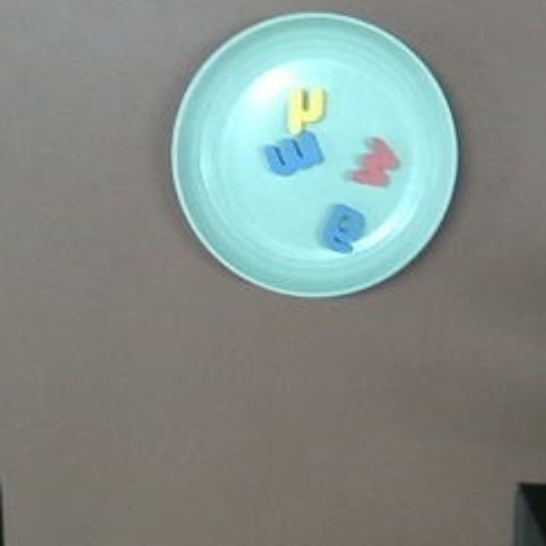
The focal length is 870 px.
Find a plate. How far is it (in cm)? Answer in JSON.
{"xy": [315, 140], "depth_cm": 63.0}
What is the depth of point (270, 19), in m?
0.629
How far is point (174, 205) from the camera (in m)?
0.644
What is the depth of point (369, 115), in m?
0.627
